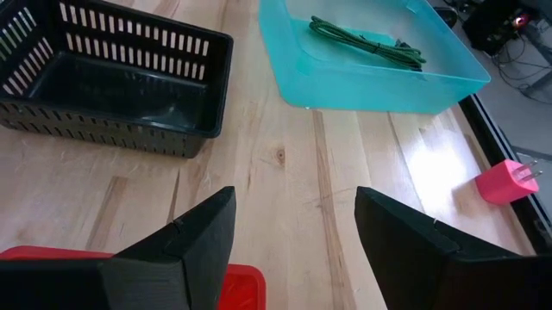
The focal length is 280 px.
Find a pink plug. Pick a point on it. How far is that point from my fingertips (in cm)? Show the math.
Where the fingertips would meet: at (301, 201), depth: about 10.9 cm
Pink plug: at (506, 182), depth: about 28.8 cm
Forward = object depth - fingertip depth = 28.8 - 10.9 = 17.9 cm
Right of the fingertips: about 23.2 cm
Down from the fingertips: about 1.1 cm
Distance = sqrt(forward^2 + right^2 + down^2) = sqrt(17.9^2 + 23.2^2 + 1.1^2) = 29.3 cm
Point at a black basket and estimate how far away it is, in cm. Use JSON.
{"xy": [114, 71], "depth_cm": 24.9}
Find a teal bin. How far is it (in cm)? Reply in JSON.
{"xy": [332, 77], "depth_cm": 26.6}
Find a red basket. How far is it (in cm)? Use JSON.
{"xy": [244, 288], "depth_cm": 14.3}
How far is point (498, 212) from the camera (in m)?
0.305
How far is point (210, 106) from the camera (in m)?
0.233
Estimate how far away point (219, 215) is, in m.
0.079
